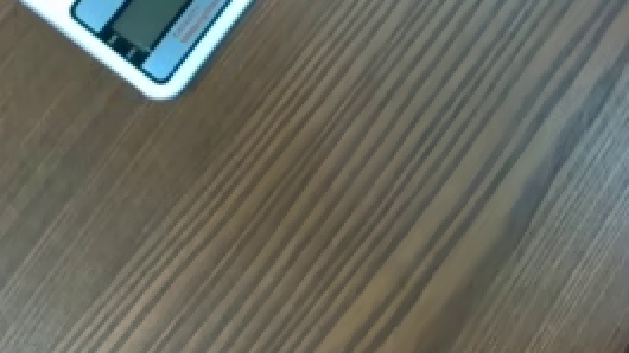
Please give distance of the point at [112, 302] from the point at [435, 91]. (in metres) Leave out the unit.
0.188
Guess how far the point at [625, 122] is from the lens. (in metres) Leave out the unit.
0.409
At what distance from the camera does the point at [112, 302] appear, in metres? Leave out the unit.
0.349
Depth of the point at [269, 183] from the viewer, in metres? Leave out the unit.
0.370
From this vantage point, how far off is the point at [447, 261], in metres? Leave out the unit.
0.381
